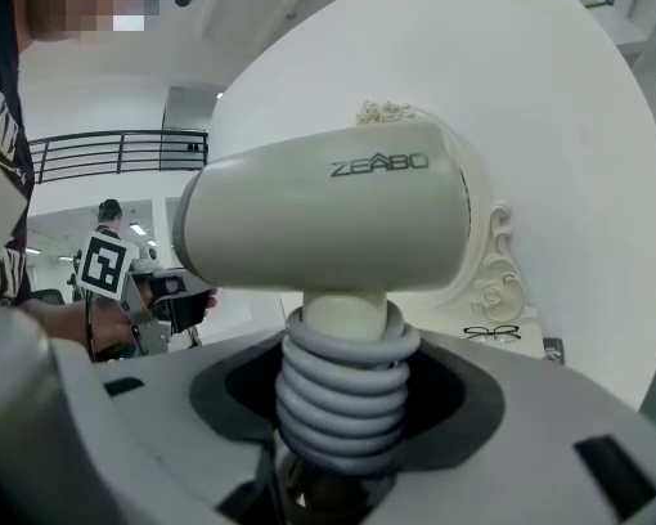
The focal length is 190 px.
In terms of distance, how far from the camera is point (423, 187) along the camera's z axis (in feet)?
0.190

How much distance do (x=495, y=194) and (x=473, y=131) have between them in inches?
6.84

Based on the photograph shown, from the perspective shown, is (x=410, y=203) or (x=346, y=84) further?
(x=346, y=84)

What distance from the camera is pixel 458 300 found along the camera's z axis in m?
0.488

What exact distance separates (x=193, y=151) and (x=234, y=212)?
4.678 m

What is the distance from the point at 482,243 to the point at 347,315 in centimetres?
50.7

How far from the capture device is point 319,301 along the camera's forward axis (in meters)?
0.083

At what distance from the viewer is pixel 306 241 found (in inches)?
2.83

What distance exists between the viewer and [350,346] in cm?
7.3

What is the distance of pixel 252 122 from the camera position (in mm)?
1207

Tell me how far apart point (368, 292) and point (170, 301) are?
263 mm

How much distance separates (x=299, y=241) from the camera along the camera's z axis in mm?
73

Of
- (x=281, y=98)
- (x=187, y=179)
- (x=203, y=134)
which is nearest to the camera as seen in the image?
(x=281, y=98)

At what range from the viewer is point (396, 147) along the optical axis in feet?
0.200

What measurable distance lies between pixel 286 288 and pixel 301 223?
0.036 m

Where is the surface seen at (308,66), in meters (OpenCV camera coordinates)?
(-0.125, -0.980, 0.691)

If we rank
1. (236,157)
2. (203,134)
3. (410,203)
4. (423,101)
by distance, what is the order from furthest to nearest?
(203,134)
(423,101)
(236,157)
(410,203)

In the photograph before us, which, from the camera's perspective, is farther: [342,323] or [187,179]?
[187,179]

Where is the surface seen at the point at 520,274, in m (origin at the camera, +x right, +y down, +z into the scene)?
(0.468, 0.047, 0.352)

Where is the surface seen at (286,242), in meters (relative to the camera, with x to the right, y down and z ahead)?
(-0.016, -0.008, 0.074)

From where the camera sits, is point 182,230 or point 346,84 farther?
point 346,84

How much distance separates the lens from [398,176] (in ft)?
0.197

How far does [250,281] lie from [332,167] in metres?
0.064
